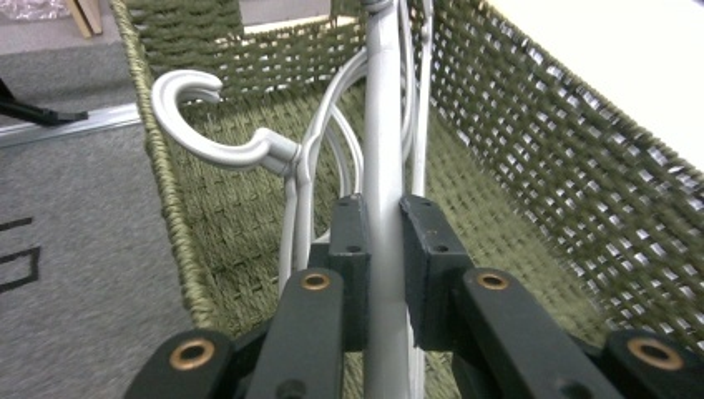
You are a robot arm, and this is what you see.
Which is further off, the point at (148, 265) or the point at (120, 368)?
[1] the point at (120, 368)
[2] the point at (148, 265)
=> 2
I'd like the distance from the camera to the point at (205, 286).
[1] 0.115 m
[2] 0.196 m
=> 1
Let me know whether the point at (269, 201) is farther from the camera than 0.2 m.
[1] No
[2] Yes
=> 2
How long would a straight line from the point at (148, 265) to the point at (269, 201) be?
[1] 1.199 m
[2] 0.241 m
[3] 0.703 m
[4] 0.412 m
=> 3
